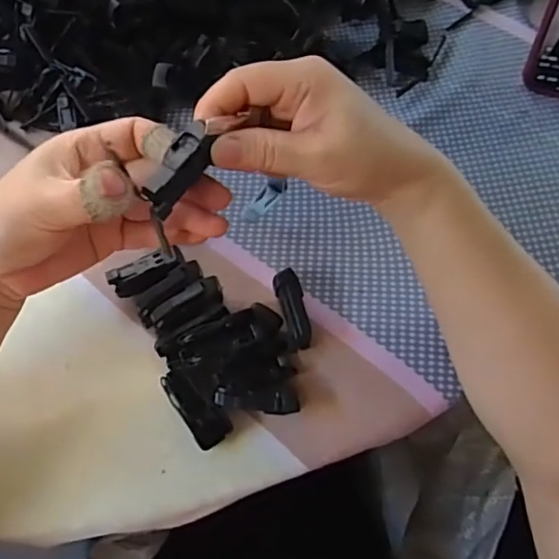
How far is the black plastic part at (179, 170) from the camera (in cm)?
26.4
